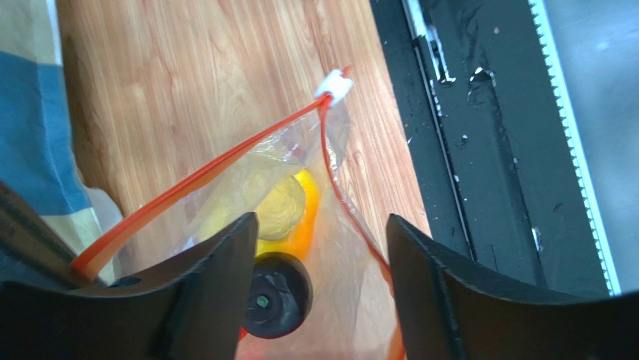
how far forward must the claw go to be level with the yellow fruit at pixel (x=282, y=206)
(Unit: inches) About 5.2 in
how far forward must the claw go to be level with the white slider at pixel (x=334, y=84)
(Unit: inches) About 9.3 in
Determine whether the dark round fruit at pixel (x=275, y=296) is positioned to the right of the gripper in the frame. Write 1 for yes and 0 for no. 0
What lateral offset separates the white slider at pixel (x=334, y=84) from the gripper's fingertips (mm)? Right by 10 mm
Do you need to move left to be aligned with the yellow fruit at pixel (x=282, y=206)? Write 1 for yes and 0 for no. 1
